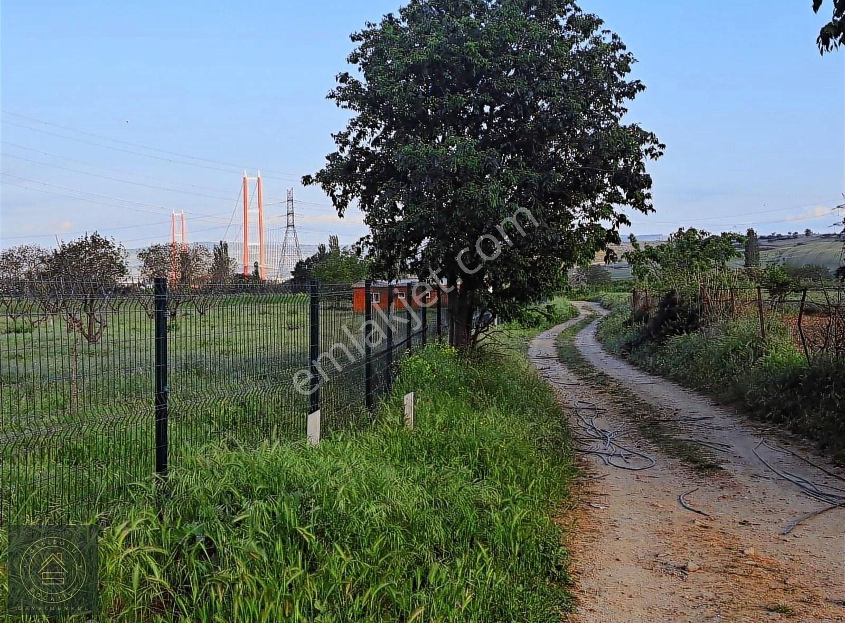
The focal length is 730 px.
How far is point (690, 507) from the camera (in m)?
6.701
